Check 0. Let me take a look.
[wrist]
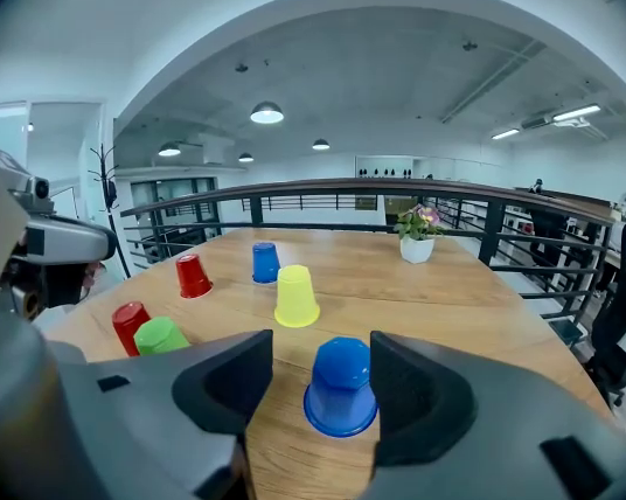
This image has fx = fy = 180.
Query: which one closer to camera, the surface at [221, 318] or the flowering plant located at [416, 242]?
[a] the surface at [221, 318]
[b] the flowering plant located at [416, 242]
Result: a
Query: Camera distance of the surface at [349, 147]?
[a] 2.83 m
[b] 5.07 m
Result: b
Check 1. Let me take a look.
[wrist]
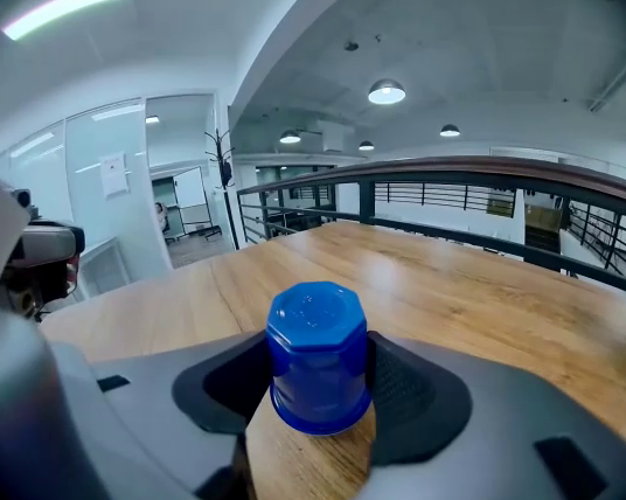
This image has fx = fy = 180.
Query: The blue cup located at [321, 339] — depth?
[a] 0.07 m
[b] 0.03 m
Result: a
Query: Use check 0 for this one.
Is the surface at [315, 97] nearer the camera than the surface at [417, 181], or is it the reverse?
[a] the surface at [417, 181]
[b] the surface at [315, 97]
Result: a
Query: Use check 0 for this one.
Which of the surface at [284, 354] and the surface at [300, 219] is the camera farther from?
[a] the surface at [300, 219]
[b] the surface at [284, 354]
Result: a
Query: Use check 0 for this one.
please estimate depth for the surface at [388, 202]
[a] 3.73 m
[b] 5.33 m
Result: b
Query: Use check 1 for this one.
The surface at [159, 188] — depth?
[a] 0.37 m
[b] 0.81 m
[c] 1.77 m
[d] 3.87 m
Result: d
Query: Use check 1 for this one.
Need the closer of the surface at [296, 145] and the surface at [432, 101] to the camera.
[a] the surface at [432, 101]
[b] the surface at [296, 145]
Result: a
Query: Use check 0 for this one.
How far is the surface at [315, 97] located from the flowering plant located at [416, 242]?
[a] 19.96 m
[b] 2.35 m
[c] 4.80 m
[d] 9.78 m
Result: c
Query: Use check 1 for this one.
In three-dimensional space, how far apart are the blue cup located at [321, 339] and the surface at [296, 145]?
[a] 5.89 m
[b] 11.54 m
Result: a
